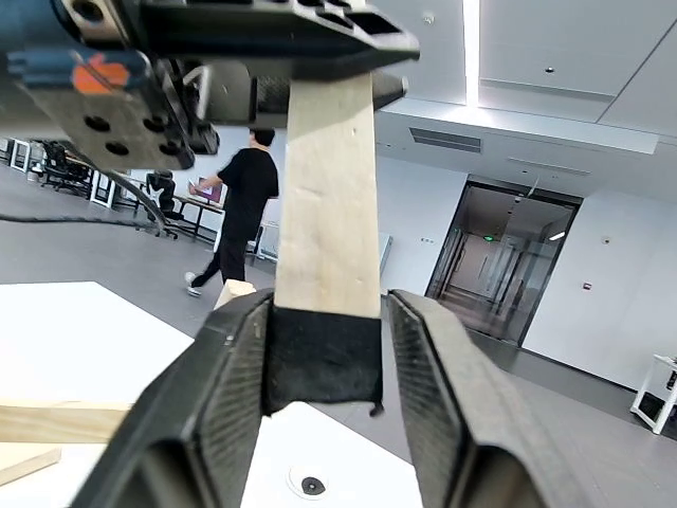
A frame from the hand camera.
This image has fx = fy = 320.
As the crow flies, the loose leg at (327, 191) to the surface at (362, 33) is 2.1 inches.
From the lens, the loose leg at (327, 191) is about 4.1 inches away.
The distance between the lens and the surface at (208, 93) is 5.4 inches.
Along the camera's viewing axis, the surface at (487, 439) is 2.1 inches out.
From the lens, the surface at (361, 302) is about 3.7 inches away.
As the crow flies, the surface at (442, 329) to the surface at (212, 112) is 5.3 inches.
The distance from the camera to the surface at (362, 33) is 4.1 inches.
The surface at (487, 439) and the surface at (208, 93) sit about 6.2 inches from each other.
